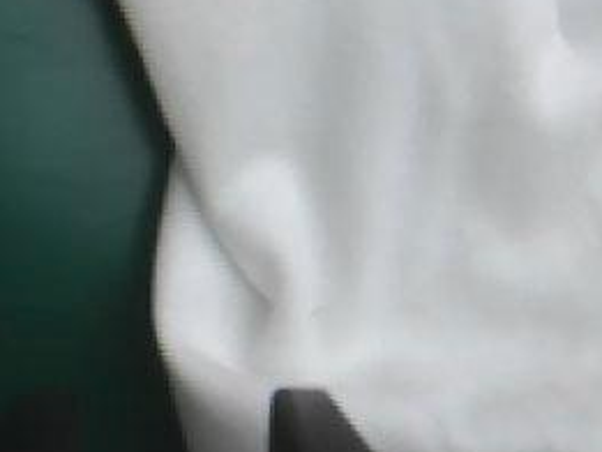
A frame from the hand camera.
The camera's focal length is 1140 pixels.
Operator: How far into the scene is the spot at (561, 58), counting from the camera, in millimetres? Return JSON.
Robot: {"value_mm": 154}
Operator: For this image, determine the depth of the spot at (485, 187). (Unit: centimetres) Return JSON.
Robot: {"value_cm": 15.4}
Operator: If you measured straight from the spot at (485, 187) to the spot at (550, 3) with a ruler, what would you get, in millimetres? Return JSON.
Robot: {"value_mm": 25}
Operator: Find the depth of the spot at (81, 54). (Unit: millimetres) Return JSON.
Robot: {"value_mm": 136}
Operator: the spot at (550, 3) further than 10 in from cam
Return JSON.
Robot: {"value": false}
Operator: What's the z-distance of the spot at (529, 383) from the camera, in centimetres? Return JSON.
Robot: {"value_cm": 16.2}
